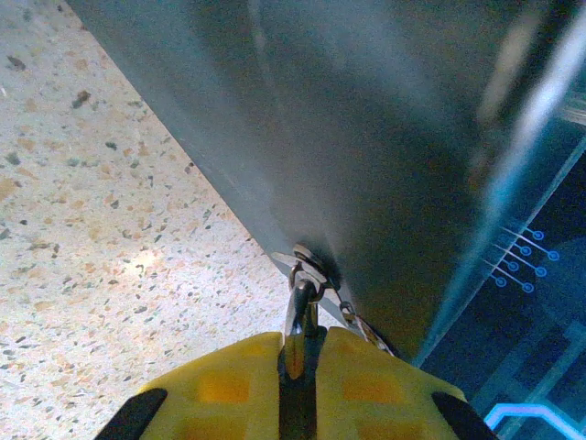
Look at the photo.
how far is the spot at 57,414 from the spot at 330,391 in real life
1. 16.7 centimetres
2. 11.7 centimetres
3. 8.2 centimetres
2
How far off is the spot at 249,393 from whoever took this picture?
1. 11.2 centimetres
2. 20.1 centimetres
3. 36.1 centimetres
4. 6.2 centimetres
4
From the camera's point of view, which is nearer: the spot at 131,188 or the spot at 57,414?
1. the spot at 57,414
2. the spot at 131,188
2
Camera distance of the spot at 330,391?
1. 3.4 centimetres
2. 1.8 centimetres
3. 1.0 centimetres
4. 6.3 centimetres
4
Give the depth of the spot at 419,380 relative to the camera.
1. 6.6 centimetres
2. 3.9 centimetres
1
camera to the spot at 97,20 distance pls
1. 30.3 centimetres
2. 6.5 centimetres
3. 14.1 centimetres
2
